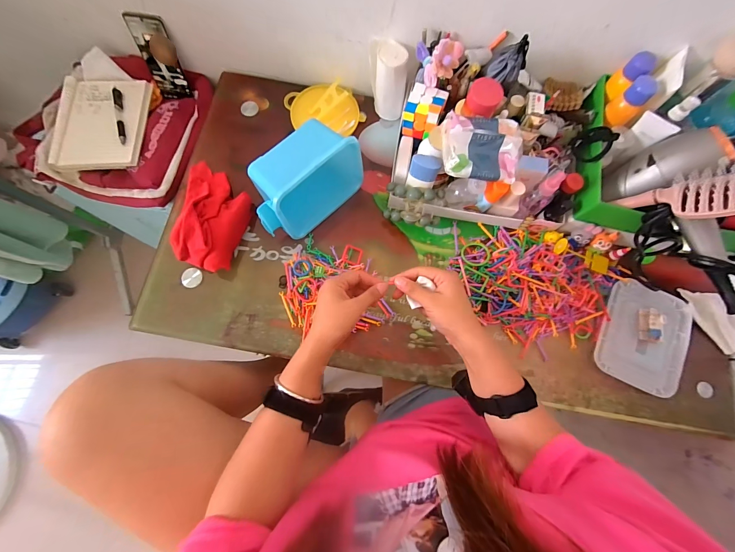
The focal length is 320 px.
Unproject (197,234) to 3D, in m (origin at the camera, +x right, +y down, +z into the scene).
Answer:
(-0.268, -0.065, 0.503)

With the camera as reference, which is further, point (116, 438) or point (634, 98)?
point (634, 98)

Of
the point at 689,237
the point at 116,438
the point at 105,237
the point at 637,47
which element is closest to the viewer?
the point at 116,438

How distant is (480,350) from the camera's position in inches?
14.95

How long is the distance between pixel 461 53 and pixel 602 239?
1.241 feet

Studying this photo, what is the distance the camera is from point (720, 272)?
0.389 metres

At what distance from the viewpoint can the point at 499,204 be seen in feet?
1.714

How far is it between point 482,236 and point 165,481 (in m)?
0.560

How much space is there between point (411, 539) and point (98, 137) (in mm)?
793

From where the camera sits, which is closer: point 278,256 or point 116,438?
point 116,438

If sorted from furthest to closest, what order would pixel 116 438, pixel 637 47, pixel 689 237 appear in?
pixel 637 47, pixel 689 237, pixel 116 438

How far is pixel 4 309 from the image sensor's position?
1.018 metres

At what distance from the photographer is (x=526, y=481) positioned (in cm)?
33.8

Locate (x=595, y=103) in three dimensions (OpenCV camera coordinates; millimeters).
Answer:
(373, -282, 523)

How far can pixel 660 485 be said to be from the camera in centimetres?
63.3

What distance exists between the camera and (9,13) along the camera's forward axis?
2.152 feet

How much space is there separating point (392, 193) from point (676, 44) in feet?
1.481

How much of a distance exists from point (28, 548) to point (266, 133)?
71.40 inches

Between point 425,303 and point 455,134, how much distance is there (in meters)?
0.235

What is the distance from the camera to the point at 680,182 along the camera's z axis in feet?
1.378

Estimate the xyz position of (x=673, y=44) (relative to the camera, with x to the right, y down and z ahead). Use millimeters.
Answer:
(439, -333, 459)

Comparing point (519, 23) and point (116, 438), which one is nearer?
point (116, 438)

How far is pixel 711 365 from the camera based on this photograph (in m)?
0.511
